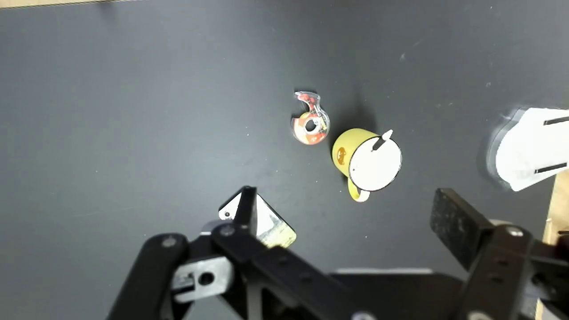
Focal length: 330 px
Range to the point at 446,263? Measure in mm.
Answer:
786 mm
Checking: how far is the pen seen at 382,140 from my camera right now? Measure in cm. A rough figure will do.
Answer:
51 cm
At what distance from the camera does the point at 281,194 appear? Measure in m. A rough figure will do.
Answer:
0.60 m
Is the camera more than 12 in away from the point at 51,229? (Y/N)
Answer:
Y
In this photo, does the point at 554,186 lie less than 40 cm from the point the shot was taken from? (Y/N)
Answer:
N
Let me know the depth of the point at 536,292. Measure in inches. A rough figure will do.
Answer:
4 in
